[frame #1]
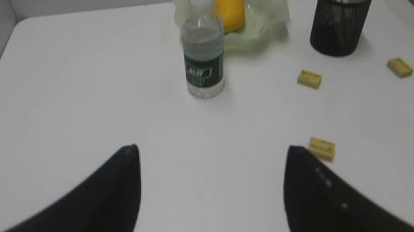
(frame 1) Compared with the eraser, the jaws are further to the left in the image.
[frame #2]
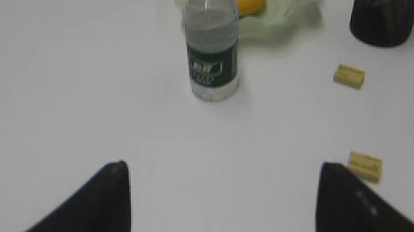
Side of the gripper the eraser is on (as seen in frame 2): right
